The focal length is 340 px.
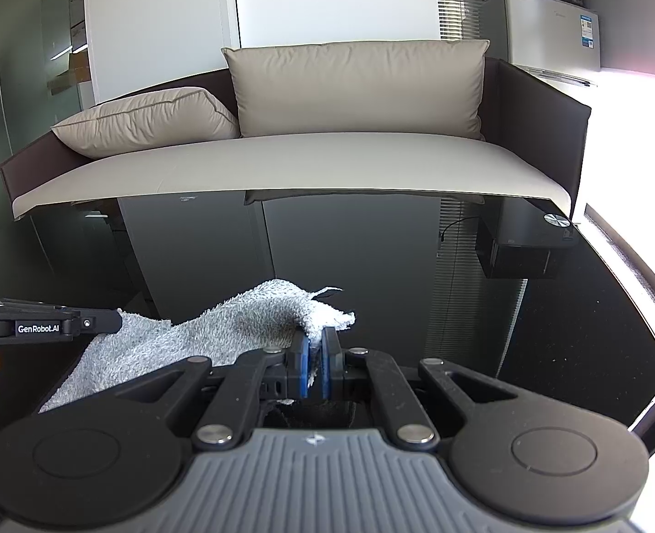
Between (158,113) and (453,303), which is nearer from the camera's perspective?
(453,303)

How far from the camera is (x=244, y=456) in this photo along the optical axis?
0.051 metres

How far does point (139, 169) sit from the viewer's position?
912mm

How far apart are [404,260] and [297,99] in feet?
3.209

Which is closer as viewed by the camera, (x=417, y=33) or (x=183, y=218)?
(x=183, y=218)

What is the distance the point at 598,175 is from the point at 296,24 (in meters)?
1.560

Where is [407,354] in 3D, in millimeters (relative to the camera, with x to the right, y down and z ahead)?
(55, 60, 225)

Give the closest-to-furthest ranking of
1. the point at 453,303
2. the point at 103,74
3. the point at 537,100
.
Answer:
the point at 453,303 < the point at 537,100 < the point at 103,74

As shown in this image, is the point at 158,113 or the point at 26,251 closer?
the point at 26,251

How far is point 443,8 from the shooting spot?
1308 mm

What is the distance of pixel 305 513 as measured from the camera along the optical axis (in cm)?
4.1

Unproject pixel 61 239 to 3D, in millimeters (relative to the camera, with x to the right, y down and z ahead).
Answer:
(-464, -43, 461)

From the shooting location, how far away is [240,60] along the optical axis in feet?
3.555

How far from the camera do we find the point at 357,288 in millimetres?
295

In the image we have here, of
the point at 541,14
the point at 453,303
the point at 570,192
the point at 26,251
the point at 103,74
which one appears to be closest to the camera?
the point at 453,303

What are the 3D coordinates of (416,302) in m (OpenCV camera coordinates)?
(0.073, 0.029, 0.271)

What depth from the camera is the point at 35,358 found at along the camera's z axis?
225mm

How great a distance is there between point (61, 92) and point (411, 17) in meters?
3.270

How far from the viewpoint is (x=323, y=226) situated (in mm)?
399

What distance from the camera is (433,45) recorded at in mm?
944

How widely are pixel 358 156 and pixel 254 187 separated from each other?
29.3 cm

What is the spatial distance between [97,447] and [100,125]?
162.9 cm

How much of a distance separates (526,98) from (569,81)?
0.517m
